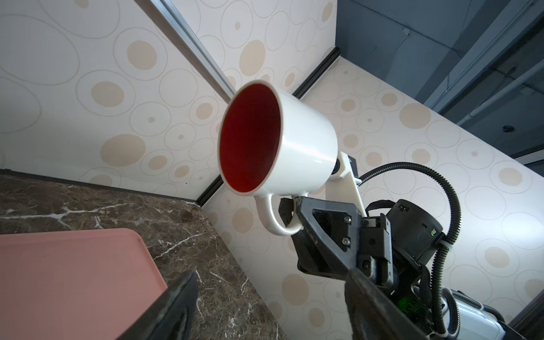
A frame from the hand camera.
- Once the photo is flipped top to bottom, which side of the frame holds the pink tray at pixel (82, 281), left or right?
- left
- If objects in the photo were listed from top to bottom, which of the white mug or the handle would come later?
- the handle
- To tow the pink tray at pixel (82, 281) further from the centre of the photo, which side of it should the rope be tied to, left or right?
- left
